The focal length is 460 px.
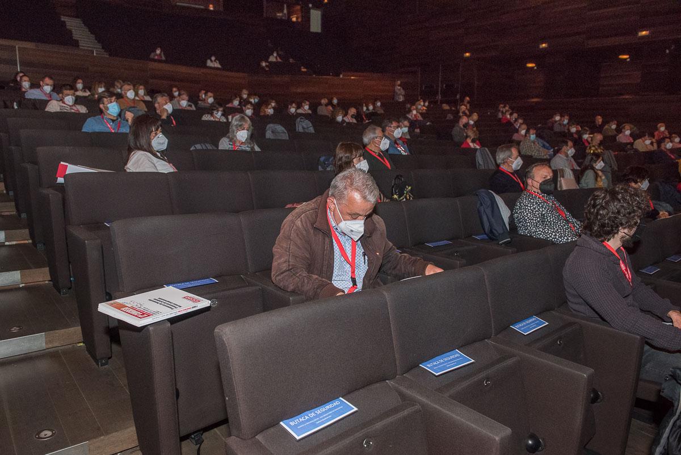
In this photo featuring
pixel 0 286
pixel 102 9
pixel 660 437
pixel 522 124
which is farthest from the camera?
pixel 102 9

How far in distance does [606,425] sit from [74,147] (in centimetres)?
371

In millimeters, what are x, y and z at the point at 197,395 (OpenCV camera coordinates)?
(-607, 711, 1957)

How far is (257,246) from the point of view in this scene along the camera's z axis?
8.25 ft

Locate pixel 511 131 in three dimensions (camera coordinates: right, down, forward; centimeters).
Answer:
(485, -273, 1314)

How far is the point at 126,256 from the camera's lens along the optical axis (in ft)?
6.79

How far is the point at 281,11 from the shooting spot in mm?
20250

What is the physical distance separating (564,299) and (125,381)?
2.24m

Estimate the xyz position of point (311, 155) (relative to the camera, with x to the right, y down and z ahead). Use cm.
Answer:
(-33, -82, 525)

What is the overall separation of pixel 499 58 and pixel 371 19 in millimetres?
6511

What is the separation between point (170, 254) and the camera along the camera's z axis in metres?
2.20

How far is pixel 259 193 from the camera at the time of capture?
3.61 metres

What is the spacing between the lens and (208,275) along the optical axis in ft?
7.68

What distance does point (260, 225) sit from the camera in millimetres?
2537

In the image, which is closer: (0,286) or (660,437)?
(660,437)

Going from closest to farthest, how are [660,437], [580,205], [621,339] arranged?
[660,437] → [621,339] → [580,205]

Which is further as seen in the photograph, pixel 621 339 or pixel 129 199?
pixel 129 199

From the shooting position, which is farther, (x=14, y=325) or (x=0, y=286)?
(x=0, y=286)

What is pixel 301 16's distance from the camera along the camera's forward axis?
20.2 metres

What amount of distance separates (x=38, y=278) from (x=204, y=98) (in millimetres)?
8298

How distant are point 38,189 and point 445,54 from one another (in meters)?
15.2

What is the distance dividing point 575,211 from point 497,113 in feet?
34.5

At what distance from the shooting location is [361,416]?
138 cm
